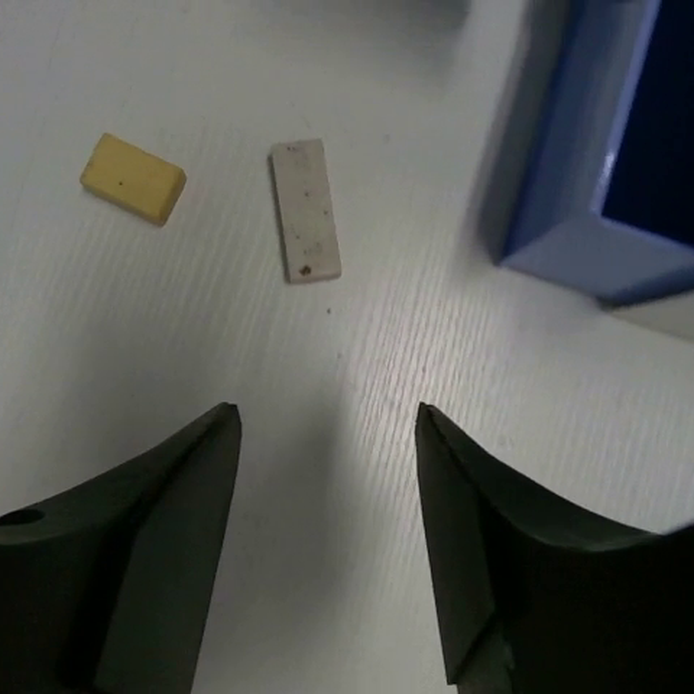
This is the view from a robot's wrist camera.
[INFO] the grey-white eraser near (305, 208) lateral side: left
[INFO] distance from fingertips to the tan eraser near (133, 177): 0.131 m
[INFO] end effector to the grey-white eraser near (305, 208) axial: 0.103 m
